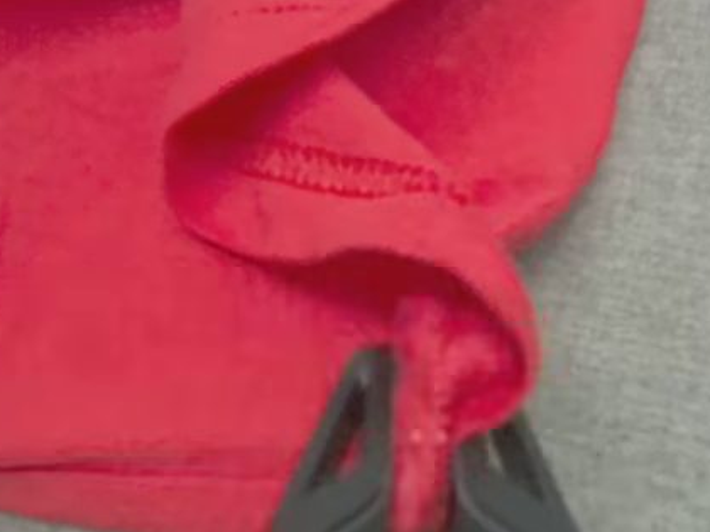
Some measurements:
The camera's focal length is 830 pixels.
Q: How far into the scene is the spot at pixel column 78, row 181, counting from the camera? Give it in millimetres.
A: Around 132 mm
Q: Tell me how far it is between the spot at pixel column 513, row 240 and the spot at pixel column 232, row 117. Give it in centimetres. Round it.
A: Around 4 cm
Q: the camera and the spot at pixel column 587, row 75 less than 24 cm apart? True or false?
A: True
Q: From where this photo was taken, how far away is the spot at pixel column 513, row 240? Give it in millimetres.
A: Around 114 mm
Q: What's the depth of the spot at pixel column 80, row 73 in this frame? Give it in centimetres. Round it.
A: Around 14 cm
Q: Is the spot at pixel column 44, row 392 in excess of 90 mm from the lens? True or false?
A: True
